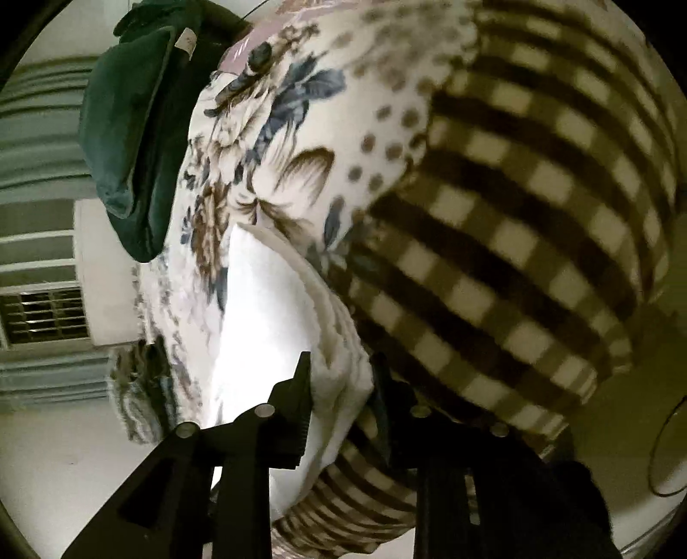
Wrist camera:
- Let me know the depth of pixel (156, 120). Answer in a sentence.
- The depth of pixel (156, 120) is 35.9 centimeters.
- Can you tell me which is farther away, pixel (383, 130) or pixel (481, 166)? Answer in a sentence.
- Between pixel (383, 130) and pixel (481, 166), the greater distance from the camera belongs to pixel (383, 130).
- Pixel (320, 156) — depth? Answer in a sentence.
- The distance between the camera and pixel (320, 156) comes out to 16.4 centimeters.
